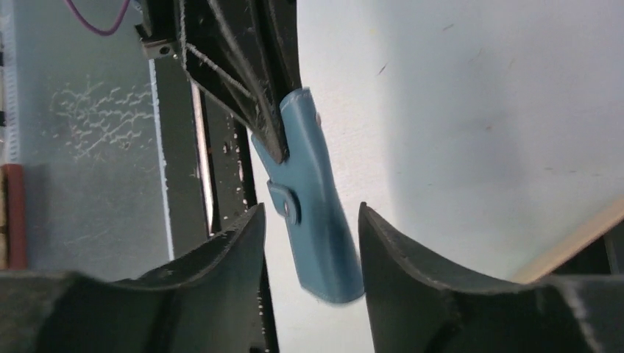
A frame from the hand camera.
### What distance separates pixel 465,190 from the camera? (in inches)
about 11.2 inches

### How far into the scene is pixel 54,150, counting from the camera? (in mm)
about 524 millimeters

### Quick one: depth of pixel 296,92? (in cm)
about 14.6 centimeters

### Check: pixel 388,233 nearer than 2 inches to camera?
no

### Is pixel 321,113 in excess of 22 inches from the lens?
no

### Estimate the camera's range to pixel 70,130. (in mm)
about 511 millimeters

